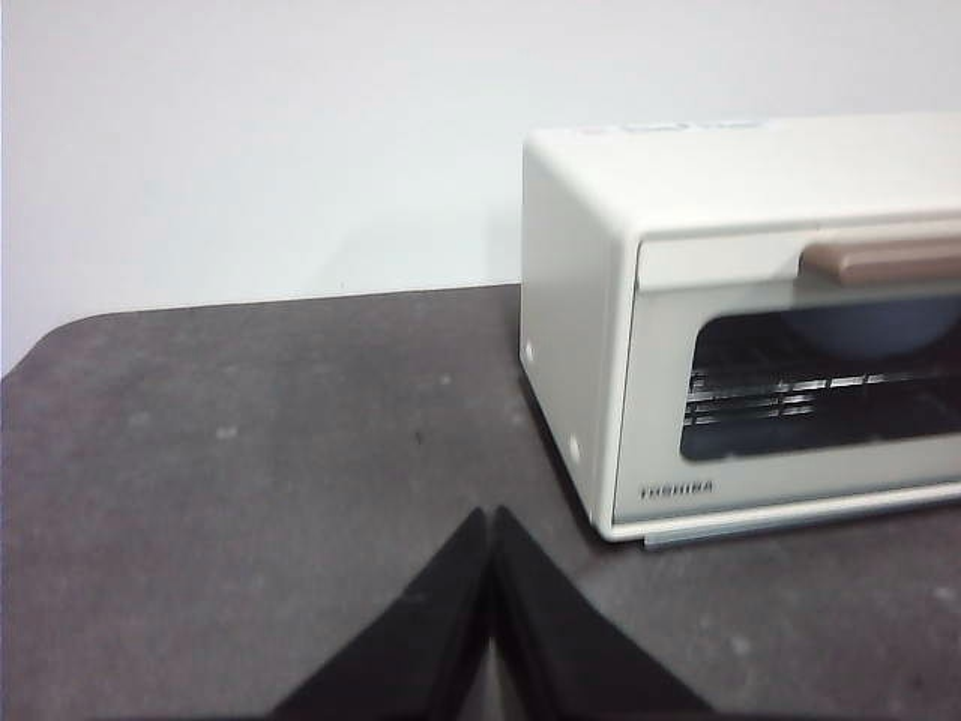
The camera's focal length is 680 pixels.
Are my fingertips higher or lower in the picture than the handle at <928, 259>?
Lower.
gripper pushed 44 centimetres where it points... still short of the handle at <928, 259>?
No.
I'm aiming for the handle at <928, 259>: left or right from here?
right
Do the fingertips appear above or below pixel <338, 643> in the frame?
Above.
